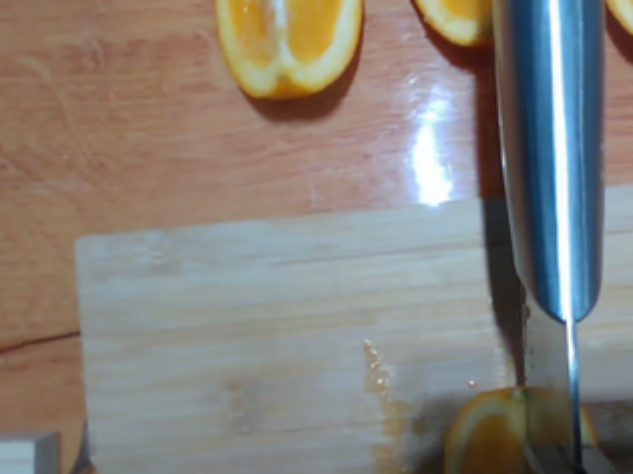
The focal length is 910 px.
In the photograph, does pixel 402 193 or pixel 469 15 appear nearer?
pixel 469 15

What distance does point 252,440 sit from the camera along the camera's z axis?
315 millimetres

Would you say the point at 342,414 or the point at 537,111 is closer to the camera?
the point at 537,111

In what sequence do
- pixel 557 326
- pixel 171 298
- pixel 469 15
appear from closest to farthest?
1. pixel 557 326
2. pixel 469 15
3. pixel 171 298

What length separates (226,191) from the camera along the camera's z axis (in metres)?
0.338

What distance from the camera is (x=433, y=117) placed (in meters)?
0.329

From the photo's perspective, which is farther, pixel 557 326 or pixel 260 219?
pixel 260 219

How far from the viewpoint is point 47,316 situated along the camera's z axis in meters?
0.345

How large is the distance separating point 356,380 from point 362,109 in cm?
9.8

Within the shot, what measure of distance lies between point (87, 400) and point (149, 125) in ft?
0.332

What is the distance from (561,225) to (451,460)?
0.116 meters

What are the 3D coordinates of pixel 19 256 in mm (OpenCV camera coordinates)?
(-108, 7, 348)

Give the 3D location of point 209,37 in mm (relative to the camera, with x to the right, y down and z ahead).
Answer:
(-39, -74, 343)

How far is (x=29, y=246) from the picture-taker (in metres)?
0.347

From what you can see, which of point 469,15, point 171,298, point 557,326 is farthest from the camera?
point 171,298

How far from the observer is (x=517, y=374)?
0.995 ft

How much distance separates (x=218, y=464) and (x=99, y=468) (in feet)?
0.135

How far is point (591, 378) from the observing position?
30.0cm

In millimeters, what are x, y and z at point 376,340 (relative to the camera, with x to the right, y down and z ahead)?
(21, 36, 311)

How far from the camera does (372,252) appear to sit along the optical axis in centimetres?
31.4

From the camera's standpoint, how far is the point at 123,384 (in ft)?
1.057

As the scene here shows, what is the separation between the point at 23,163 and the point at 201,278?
0.275 feet

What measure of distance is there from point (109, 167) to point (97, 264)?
0.039m
